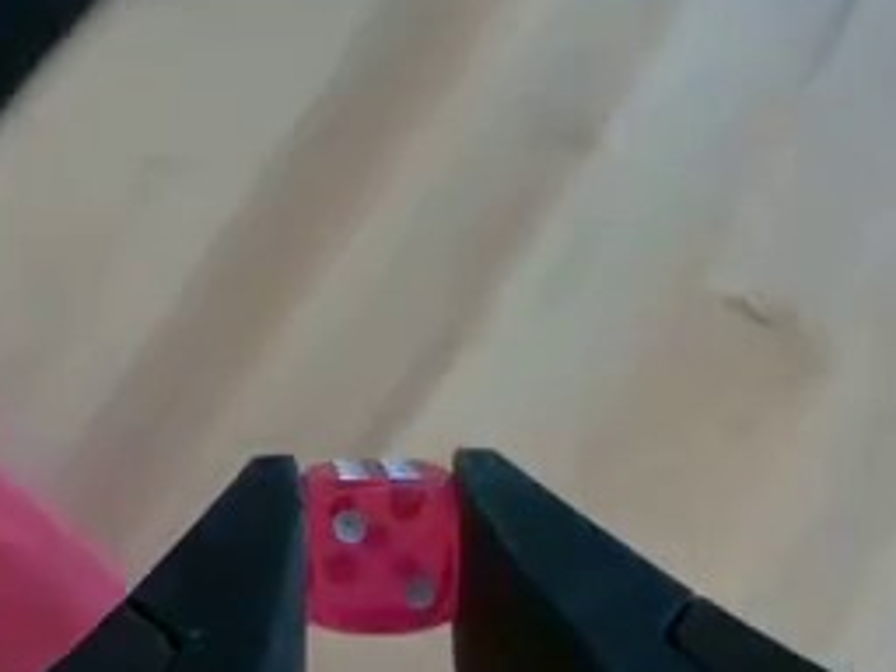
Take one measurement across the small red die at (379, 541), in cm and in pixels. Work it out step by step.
Actual size ≈ 1.5 cm
Edge pixels: (379, 463), (379, 631)
Size in the image = 631 - 463 = 168 px
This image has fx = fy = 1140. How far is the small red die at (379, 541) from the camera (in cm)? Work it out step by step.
Depth = focal length × actual size / size in the image = 1140 × 1.5 / 168 = 10.2 cm
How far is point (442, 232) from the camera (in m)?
0.320
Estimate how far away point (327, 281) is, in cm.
31.3
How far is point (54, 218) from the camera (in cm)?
30.9
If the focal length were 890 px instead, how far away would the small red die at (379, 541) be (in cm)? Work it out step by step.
Depth = focal length × actual size / size in the image = 890 × 1.5 / 168 = 7.9 cm
